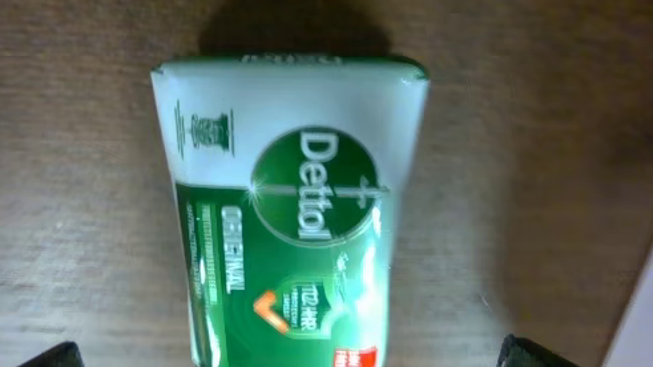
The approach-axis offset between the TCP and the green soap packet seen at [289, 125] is 0.6 inches.
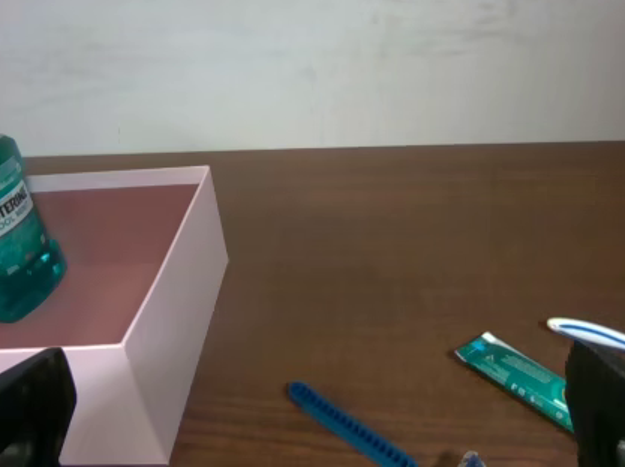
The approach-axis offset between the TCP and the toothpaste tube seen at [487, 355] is 6.3 inches.
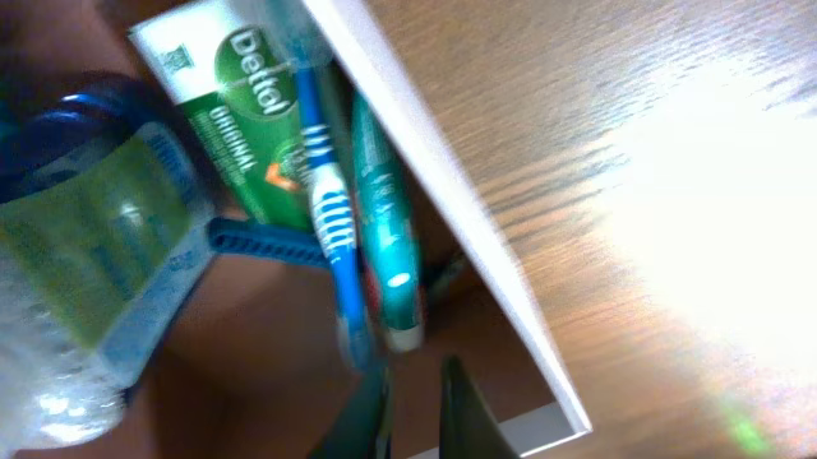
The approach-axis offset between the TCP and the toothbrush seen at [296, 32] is 2.8 inches.
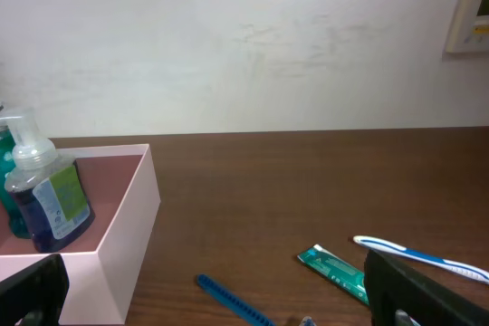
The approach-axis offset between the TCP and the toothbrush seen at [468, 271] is 5.4 inches.
